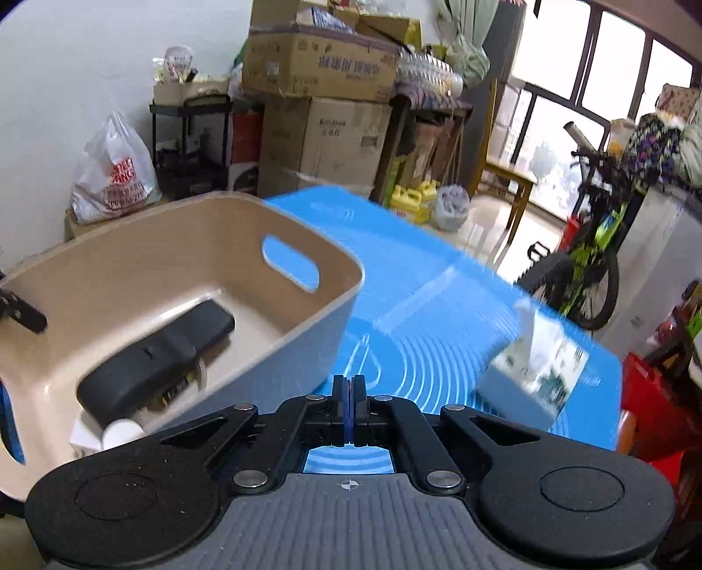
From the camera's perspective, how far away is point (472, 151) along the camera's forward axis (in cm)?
187.4

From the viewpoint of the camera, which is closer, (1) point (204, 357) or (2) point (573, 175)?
(1) point (204, 357)

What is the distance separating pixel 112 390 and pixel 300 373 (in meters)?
0.140

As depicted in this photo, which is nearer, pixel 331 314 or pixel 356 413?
pixel 356 413

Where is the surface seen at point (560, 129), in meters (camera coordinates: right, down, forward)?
(1.915, -1.632, 2.180)

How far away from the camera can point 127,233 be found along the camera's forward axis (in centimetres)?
25.0

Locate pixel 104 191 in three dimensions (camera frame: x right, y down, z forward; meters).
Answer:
(-0.814, -0.391, 0.812)

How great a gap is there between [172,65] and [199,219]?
97.2 centimetres

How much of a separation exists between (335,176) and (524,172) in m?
1.354

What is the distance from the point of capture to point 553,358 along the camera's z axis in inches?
11.84

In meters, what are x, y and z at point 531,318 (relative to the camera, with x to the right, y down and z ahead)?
(0.169, 0.009, 0.272)

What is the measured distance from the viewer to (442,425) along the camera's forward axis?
0.086 metres

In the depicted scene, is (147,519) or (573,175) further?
(573,175)

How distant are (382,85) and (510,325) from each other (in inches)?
38.97

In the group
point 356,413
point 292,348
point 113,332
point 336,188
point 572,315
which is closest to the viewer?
point 356,413

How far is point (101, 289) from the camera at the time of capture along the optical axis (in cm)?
24.9

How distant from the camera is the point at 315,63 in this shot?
75.1 centimetres

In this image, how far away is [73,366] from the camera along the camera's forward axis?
0.237 metres

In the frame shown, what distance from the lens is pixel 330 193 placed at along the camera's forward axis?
65.8 cm

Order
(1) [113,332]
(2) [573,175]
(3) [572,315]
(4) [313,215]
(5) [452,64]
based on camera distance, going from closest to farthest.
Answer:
(1) [113,332], (4) [313,215], (3) [572,315], (5) [452,64], (2) [573,175]

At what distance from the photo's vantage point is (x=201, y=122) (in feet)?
3.452

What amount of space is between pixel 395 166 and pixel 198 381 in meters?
1.383

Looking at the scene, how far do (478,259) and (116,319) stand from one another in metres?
1.687
